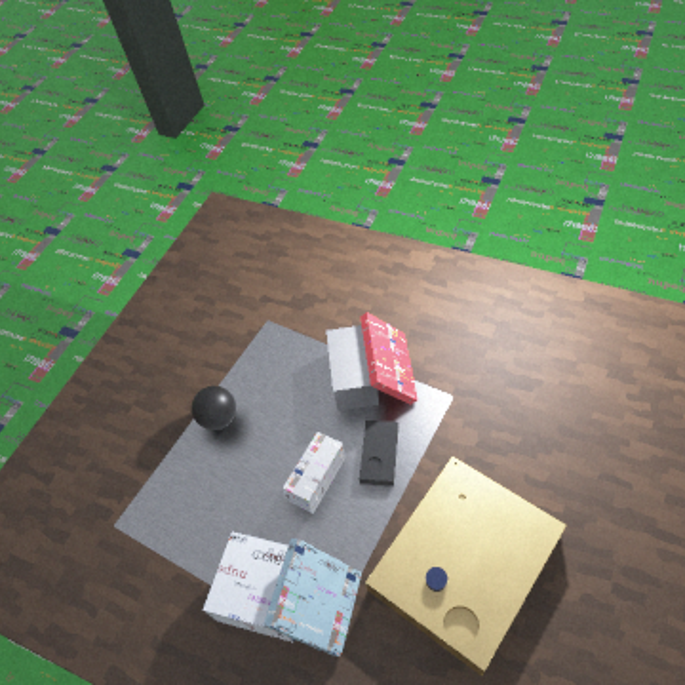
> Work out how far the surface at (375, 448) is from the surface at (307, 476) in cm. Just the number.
11
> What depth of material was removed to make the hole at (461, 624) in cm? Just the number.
1
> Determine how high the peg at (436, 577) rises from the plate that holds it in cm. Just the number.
1
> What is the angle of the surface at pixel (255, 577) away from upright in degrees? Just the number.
90
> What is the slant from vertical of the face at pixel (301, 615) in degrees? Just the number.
38
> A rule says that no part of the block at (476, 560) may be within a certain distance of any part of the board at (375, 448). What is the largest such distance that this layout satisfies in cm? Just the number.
5
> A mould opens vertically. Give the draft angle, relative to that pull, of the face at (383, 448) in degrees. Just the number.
89
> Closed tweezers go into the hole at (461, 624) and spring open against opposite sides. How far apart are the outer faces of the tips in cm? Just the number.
4
